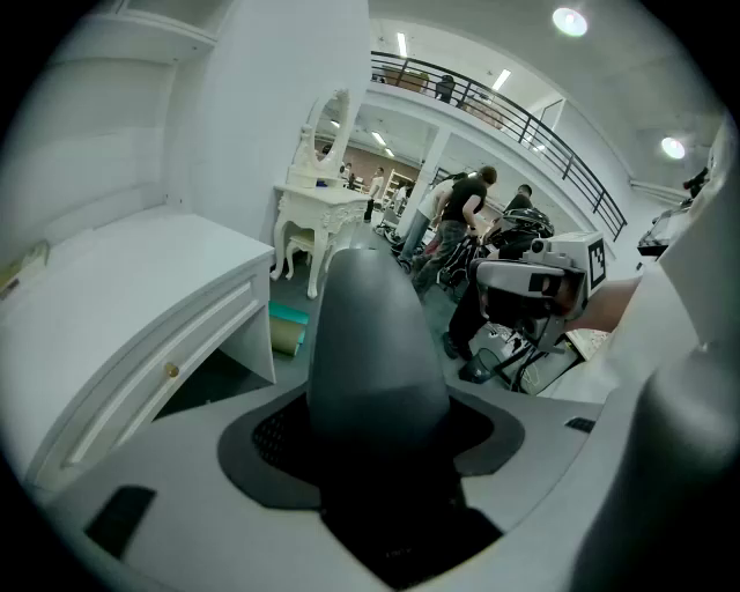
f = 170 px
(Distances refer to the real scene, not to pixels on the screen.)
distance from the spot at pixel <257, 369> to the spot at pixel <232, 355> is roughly 16.6 cm
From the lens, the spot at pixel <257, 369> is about 72.3 cm away.
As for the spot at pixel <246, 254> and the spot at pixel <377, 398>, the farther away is the spot at pixel <246, 254>.
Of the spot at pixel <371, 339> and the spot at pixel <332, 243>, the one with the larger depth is the spot at pixel <332, 243>.
